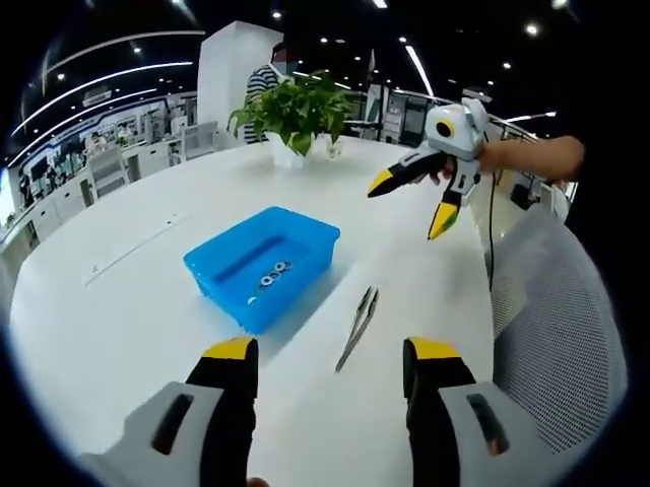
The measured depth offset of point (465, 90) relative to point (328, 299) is 3305 millimeters.
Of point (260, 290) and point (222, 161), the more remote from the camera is point (222, 161).
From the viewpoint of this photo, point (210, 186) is 532 millimeters away.
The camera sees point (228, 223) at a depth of 372 millimeters.
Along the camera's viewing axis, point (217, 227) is 359 millimeters out.
